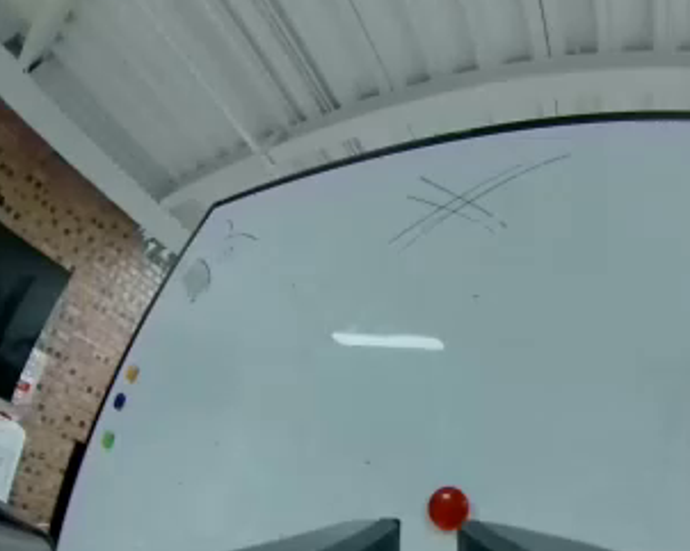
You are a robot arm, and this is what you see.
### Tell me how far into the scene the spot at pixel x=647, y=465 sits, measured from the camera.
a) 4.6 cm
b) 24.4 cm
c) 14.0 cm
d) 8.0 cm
c

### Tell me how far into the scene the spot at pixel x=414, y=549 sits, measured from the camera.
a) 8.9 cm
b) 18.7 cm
b

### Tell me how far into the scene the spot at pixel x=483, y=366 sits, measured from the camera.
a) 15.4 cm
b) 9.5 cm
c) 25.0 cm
c

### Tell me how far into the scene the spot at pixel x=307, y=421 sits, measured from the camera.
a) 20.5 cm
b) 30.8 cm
b

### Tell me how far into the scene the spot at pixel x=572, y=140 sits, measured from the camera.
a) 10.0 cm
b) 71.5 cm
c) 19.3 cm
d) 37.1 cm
d

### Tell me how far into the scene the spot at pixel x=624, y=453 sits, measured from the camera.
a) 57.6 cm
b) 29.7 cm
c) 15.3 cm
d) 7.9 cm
c

